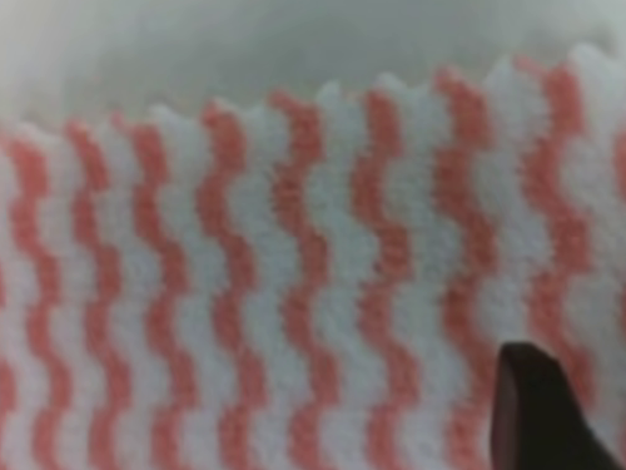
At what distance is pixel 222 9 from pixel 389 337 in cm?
6.8

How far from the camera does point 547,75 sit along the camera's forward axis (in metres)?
0.128

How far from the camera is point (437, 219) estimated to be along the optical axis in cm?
13.6

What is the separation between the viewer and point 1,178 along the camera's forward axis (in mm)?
155

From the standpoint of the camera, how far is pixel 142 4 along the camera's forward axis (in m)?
0.146

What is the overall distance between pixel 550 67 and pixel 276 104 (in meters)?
0.049

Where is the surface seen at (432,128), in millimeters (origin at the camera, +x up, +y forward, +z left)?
(19, 135, -21)

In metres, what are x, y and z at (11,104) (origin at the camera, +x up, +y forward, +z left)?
(0.027, 0.157, 0.061)

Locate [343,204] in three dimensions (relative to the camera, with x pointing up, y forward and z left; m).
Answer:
(0.006, 0.140, -0.006)

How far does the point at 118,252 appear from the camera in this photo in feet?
0.497

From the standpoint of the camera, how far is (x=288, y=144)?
14.2 centimetres

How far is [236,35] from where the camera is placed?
14.1 cm

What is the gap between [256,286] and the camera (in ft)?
0.478

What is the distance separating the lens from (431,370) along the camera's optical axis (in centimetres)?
13.8

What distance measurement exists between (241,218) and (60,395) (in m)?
0.051

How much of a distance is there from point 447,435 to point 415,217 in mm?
40

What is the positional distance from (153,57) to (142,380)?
0.211 ft
